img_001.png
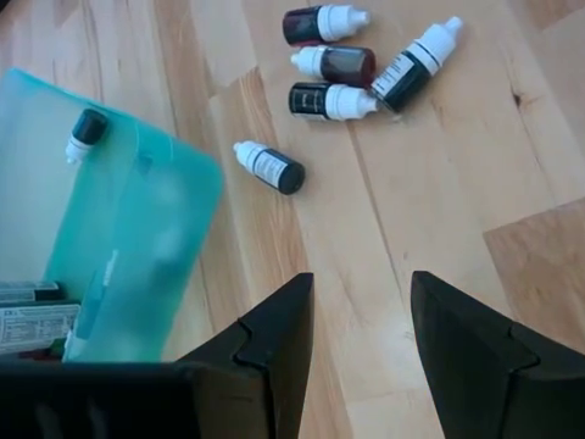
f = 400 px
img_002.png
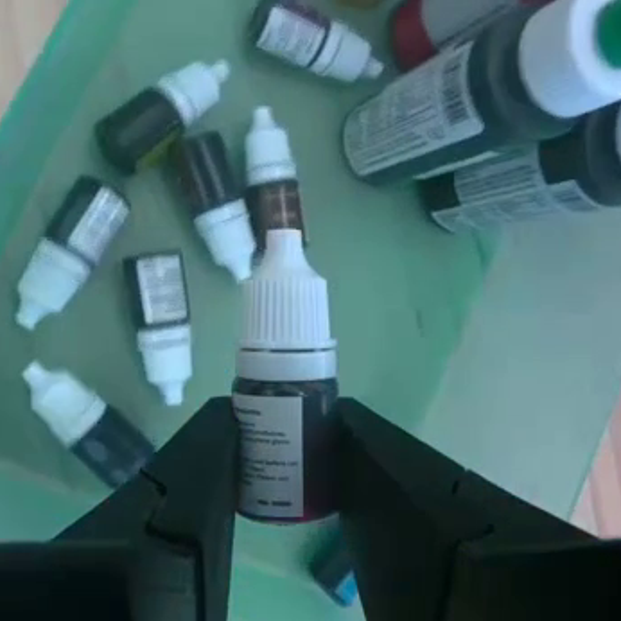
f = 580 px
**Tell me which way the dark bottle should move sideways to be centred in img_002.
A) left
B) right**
B

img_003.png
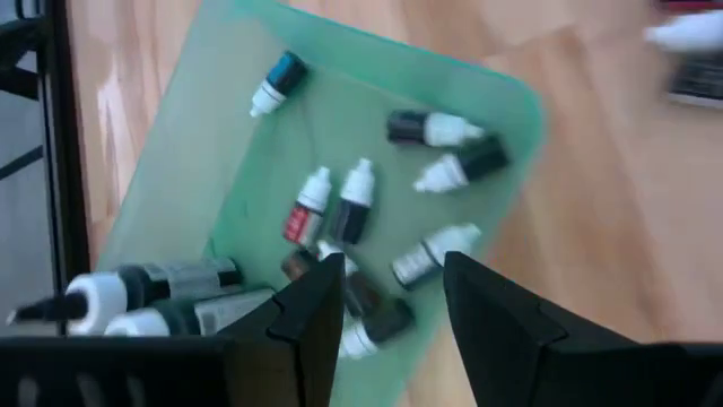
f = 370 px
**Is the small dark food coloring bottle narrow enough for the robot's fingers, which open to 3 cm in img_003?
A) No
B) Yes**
B

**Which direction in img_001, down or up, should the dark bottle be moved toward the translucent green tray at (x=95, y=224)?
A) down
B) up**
A

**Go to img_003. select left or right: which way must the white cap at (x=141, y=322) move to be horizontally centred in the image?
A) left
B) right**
B

